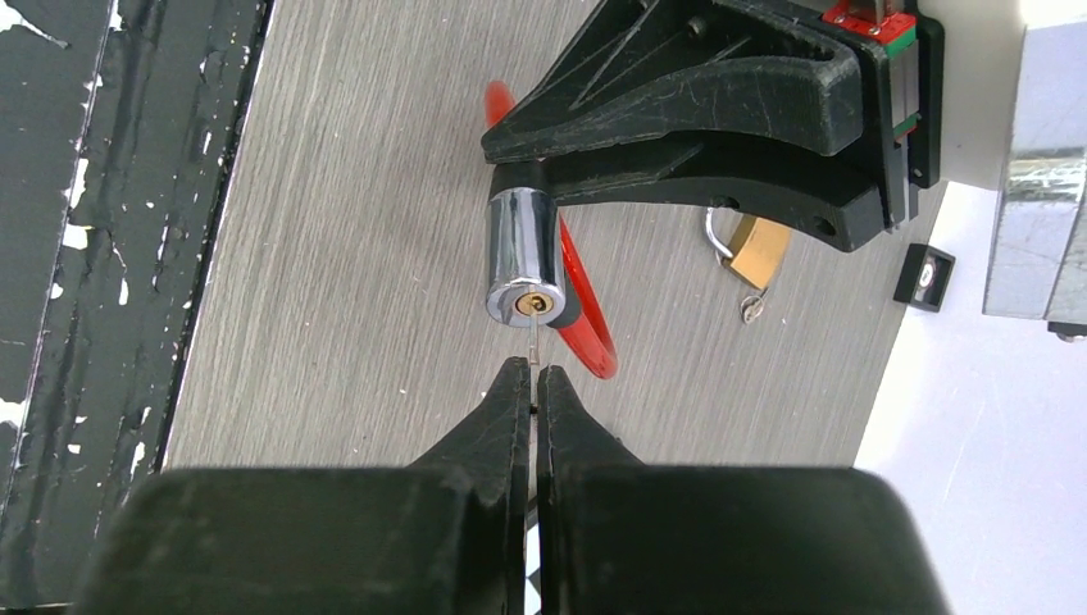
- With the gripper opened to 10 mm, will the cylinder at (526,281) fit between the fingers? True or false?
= false
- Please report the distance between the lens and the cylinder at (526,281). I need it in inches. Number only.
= 6.3
